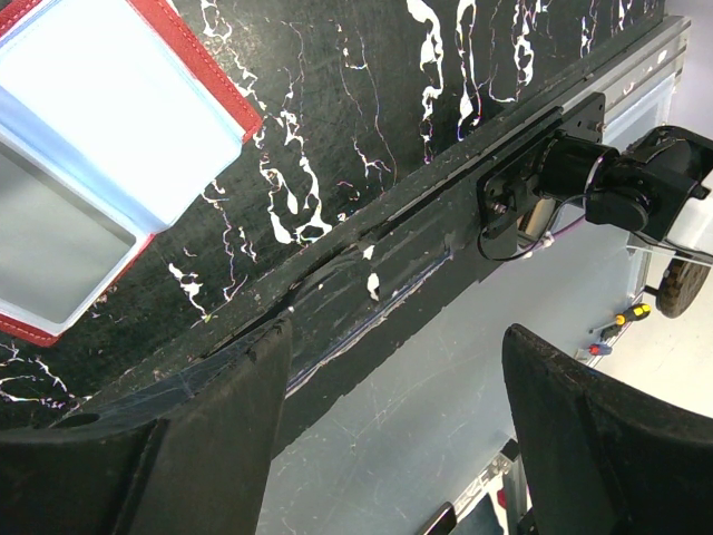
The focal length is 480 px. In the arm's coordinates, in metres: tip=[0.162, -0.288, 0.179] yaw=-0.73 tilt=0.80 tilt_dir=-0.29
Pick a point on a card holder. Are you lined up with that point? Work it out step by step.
Card holder: pixel (97, 119)
Spot straight below the gripper: (189, 187)
Error right in the image: about -0.031 m
Error up in the image: about 0.039 m
Image right, in the arm's axes = (cos(yaw), sin(yaw)) = (cos(-0.73), sin(-0.73)) = (0.745, -0.667)
Image up, in the arm's axes = (-sin(yaw), cos(yaw)) = (0.667, 0.745)
Move = error right * image right + error up * image up = -0.031 * (0.745, -0.667) + 0.039 * (0.667, 0.745) = (0.003, 0.050) m
Target = tip + move = (0.162, -0.288) + (0.003, 0.050) = (0.165, -0.238) m
Distance to move = sqrt(0.003^2 + 0.050^2) = 0.050 m
Lined up (within 0.02 m)? 0.050 >= 0.02, so no
